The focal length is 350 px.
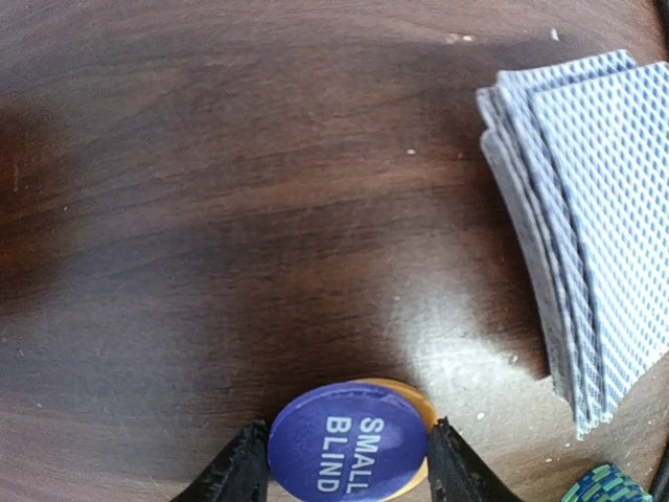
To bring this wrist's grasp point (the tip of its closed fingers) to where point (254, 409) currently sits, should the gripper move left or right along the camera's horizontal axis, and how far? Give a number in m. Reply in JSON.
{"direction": "left", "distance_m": 0.027}

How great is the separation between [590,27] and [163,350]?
0.172 meters

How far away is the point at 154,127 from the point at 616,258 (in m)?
0.118

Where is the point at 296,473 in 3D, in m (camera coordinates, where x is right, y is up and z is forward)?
(-0.014, -0.060, 0.086)

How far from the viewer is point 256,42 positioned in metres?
0.076

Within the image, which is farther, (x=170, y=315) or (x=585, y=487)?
(x=585, y=487)

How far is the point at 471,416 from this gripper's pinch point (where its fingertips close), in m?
0.041

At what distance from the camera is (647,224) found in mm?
64

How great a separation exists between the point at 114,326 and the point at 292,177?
0.066 meters

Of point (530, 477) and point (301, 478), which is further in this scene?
point (530, 477)

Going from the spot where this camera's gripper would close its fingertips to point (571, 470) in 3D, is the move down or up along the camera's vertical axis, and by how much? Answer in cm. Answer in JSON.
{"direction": "down", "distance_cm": 3.9}

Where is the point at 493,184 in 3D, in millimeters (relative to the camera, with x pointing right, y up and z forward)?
(41, 21, 89)

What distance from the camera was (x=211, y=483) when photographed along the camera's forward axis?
0.061m

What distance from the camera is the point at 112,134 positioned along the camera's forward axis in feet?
0.250

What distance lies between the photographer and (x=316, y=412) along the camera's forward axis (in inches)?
3.31

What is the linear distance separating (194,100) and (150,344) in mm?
67

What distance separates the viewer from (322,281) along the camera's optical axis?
88mm

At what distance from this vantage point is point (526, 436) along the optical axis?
105mm

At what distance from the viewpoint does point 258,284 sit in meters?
0.087

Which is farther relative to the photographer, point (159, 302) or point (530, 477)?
point (530, 477)

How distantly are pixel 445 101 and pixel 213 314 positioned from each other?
0.083 m

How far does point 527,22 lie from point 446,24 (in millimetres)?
29

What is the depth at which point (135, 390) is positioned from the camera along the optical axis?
0.088m

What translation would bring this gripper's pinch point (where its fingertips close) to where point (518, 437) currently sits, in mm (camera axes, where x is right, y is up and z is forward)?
(62, -11, 11)

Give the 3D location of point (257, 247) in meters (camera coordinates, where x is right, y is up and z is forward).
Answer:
(-0.021, 0.003, 0.085)
